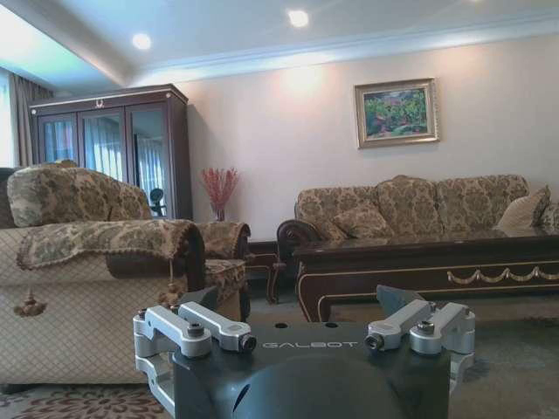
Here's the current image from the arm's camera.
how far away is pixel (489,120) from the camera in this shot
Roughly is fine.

124 in

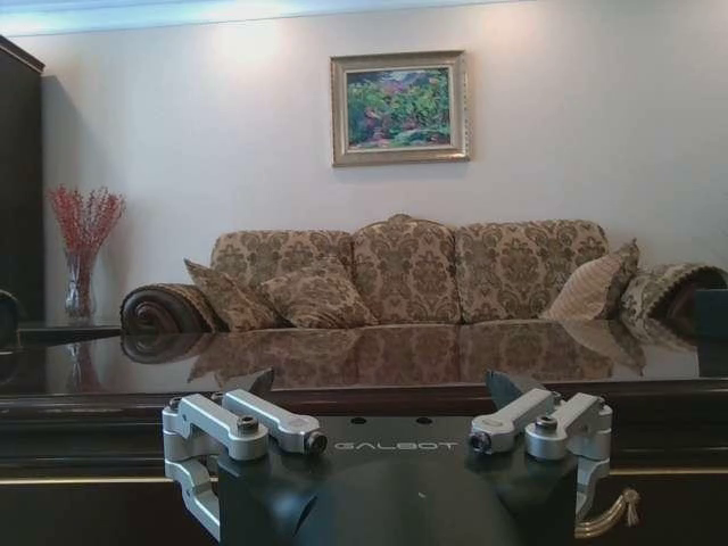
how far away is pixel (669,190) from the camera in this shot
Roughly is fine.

93 in

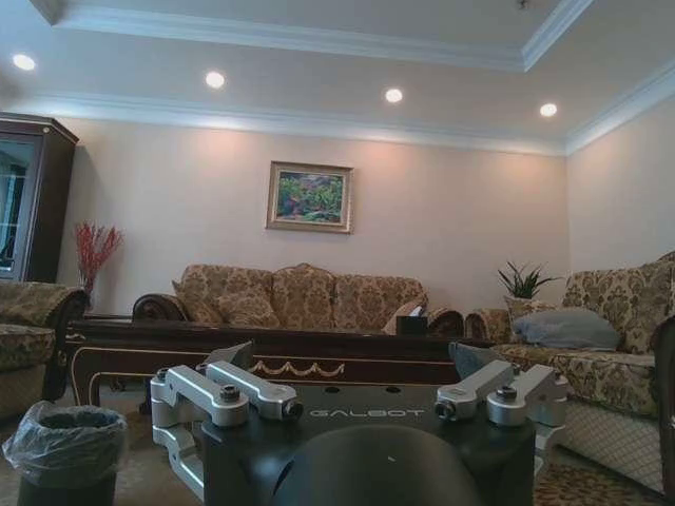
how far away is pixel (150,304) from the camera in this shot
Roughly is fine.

102 in

